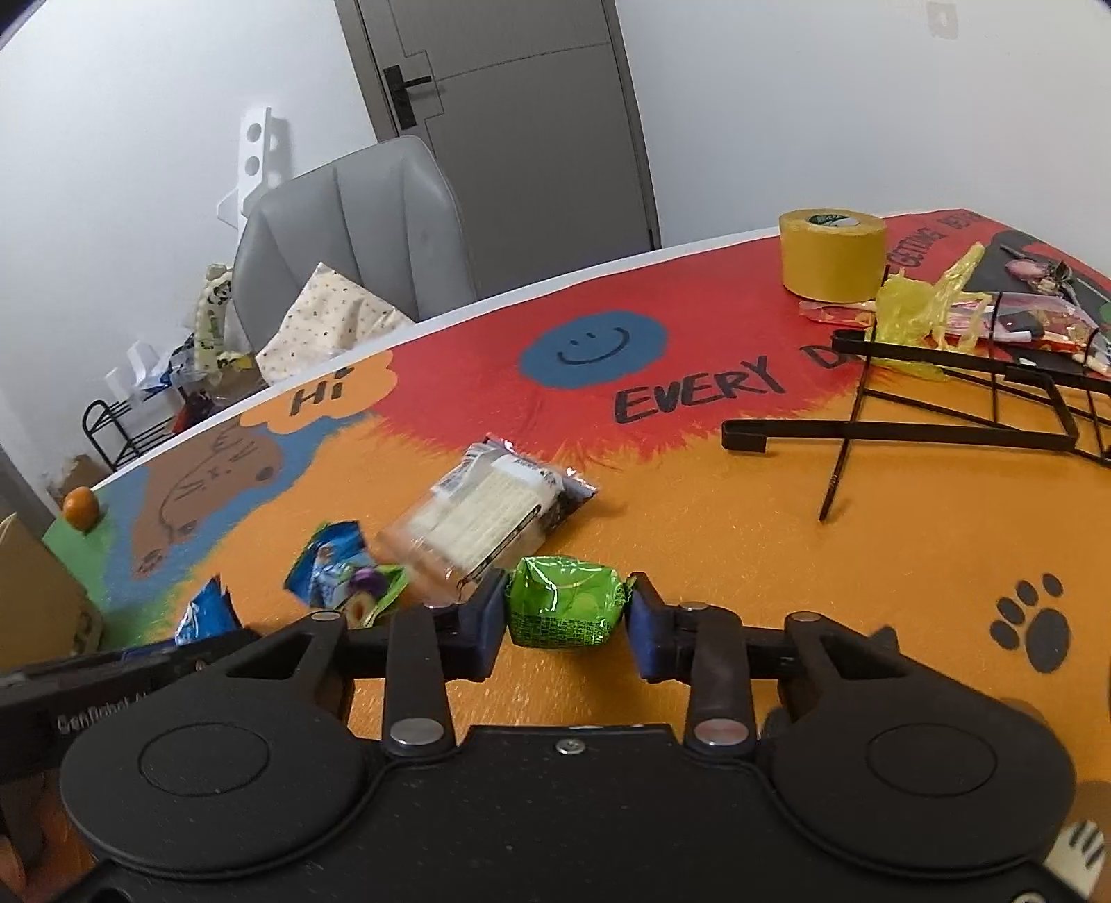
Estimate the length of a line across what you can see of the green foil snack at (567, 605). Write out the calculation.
Actual size ≈ 2.4 cm
Opposite edges: (567, 557), (567, 647)
Apparent size = 647 - 557 = 90 px
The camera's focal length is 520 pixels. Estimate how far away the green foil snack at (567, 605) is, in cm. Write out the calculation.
Depth = focal length · actual size / apparent size = 520 · 2.4 / 90 = 13.9 cm
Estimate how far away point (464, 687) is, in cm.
17.5
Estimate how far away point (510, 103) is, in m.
1.44
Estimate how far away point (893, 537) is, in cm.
17.8
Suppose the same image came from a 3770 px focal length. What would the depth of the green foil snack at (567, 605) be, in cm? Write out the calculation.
Depth = focal length · actual size / apparent size = 3770 · 2.4 / 90 = 100.5 cm
